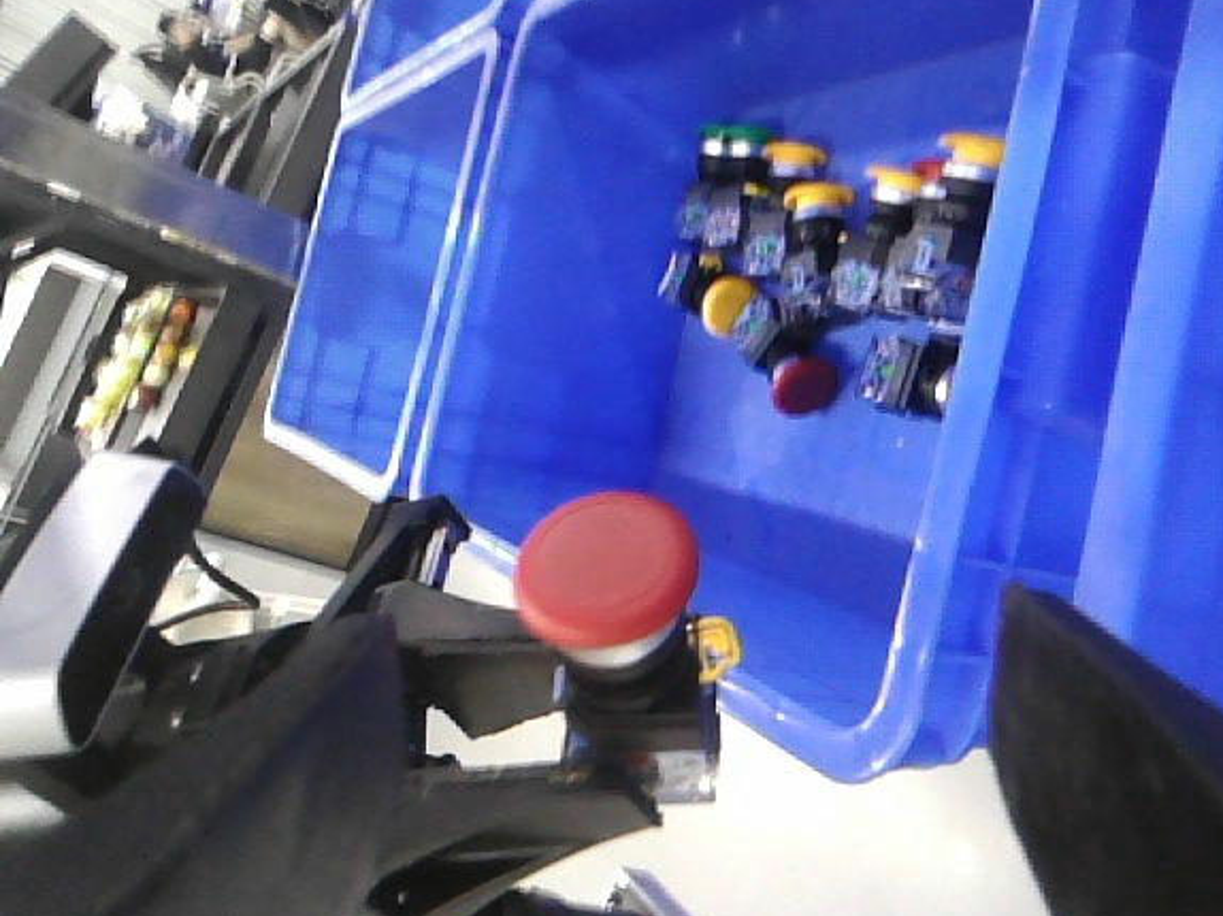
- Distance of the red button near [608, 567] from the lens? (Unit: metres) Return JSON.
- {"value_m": 0.202}
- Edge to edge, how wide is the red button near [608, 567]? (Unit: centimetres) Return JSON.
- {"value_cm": 3.5}
